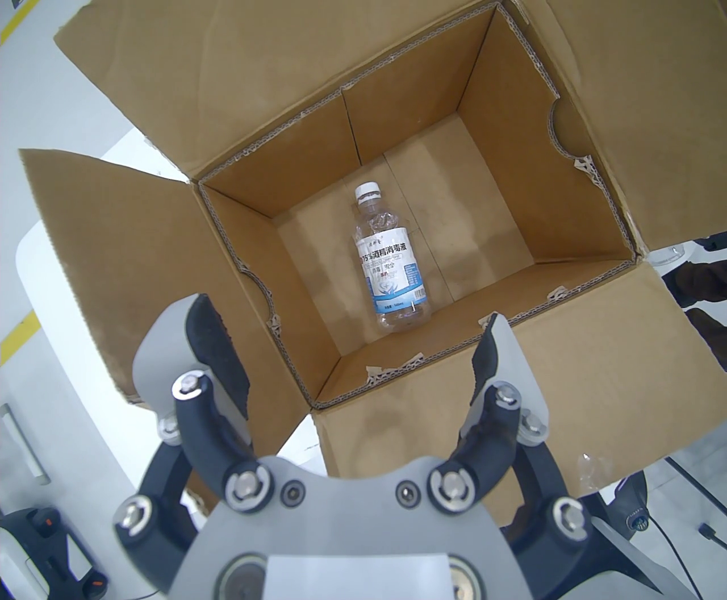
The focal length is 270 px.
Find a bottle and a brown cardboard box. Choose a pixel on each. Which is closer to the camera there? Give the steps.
Bottle: pixel (389, 267), depth ≈ 30.9 cm
Brown cardboard box: pixel (538, 142), depth ≈ 24.1 cm
Depths: 24.1 < 30.9
Closer to the camera: brown cardboard box
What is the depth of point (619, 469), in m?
0.162
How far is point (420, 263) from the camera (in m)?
0.367
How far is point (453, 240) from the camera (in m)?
0.359
